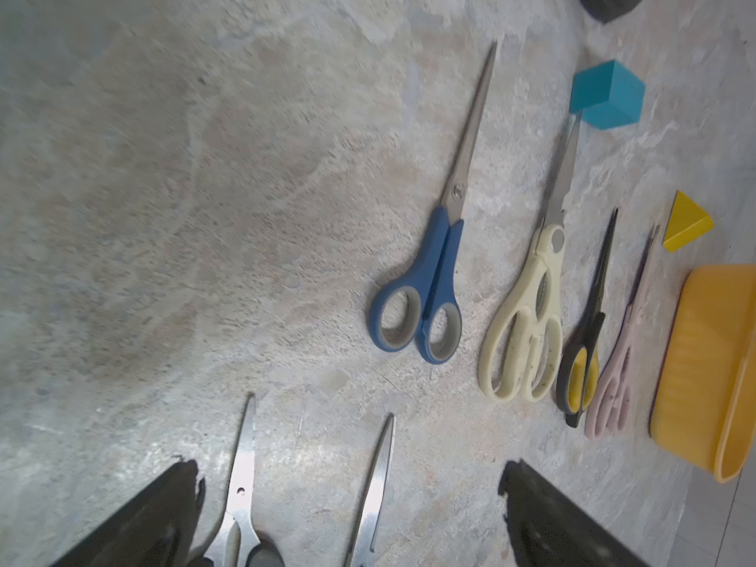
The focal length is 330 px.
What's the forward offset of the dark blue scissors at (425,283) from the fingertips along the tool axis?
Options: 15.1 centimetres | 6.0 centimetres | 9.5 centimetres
9.5 centimetres

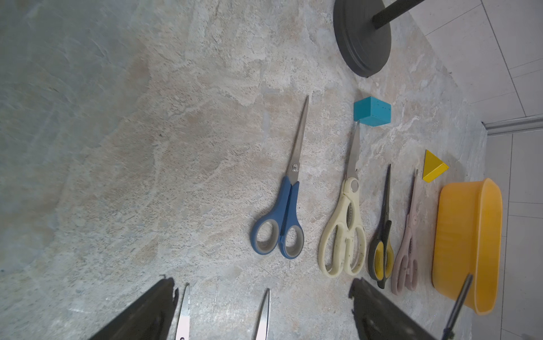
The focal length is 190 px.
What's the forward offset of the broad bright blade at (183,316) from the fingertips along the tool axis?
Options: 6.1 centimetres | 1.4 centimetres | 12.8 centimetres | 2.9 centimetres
2.9 centimetres

